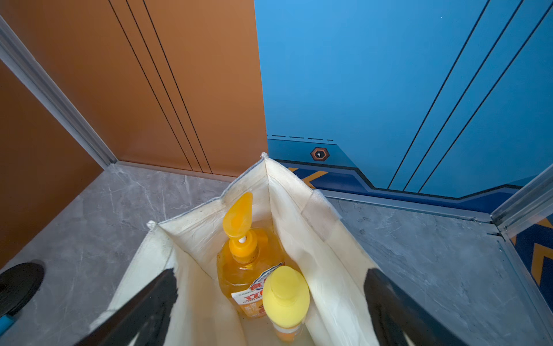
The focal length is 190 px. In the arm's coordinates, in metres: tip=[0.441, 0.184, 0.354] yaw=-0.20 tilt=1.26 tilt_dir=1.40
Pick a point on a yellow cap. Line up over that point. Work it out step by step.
Yellow cap: at (285, 289)
Going straight down, the gripper lands: below the picture
Error right in the picture ≈ 0.005 m
Error up in the picture ≈ 0.025 m
Picture right, in the arm's axes = (cos(yaw), sin(yaw)) = (cos(-0.20), sin(-0.20)) = (0.980, -0.199)
Picture up, in the arm's axes = (-sin(yaw), cos(yaw)) = (0.199, 0.980)
Move = error right * picture right + error up * picture up = 0.005 * (0.980, -0.199) + 0.025 * (0.199, 0.980) = (0.010, 0.024) m
Goal = tip + move = (0.441, 0.184) + (0.010, 0.024) = (0.451, 0.208) m
Length of the move = sqrt(0.010^2 + 0.024^2) = 0.026 m
Already lined up (within 0.02 m)? 0.026 >= 0.02, so no
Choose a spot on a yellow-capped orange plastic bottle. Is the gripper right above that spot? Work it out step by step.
Yellow-capped orange plastic bottle: at (250, 255)
Going straight down, the gripper lands: below the picture
Error right in the picture ≈ -0.035 m
Error up in the picture ≈ 0.065 m
Picture right, in the arm's axes = (cos(yaw), sin(yaw)) = (cos(-0.20), sin(-0.20)) = (0.980, -0.199)
Picture up, in the arm's axes = (-sin(yaw), cos(yaw)) = (0.199, 0.980)
Move = error right * picture right + error up * picture up = -0.035 * (0.980, -0.199) + 0.065 * (0.199, 0.980) = (-0.021, 0.071) m
Goal = tip + move = (0.441, 0.184) + (-0.021, 0.071) = (0.420, 0.255) m
Length of the move = sqrt((-0.021)^2 + 0.071^2) = 0.074 m
Lined up (within 0.02 m)? 0.074 >= 0.02, so no
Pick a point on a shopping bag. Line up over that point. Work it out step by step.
Shopping bag: at (183, 242)
Going straight down, the gripper lands: below the picture
Error right in the picture ≈ -0.114 m
Error up in the picture ≈ 0.076 m
Picture right, in the arm's axes = (cos(yaw), sin(yaw)) = (cos(-0.20), sin(-0.20)) = (0.980, -0.199)
Picture up, in the arm's axes = (-sin(yaw), cos(yaw)) = (0.199, 0.980)
Move = error right * picture right + error up * picture up = -0.114 * (0.980, -0.199) + 0.076 * (0.199, 0.980) = (-0.097, 0.097) m
Goal = tip + move = (0.441, 0.184) + (-0.097, 0.097) = (0.344, 0.281) m
Length of the move = sqrt((-0.097)^2 + 0.097^2) = 0.137 m
Already lined up (within 0.02 m)? 0.137 >= 0.02, so no
